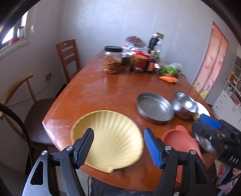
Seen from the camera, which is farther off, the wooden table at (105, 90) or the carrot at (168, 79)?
the carrot
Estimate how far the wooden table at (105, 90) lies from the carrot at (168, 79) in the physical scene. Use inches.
15.6in
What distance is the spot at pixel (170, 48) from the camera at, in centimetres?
103.4cm
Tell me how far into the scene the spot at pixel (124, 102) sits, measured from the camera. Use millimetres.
313mm
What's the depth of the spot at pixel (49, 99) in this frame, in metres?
0.665m
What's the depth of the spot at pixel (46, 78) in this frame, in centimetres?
85.2cm
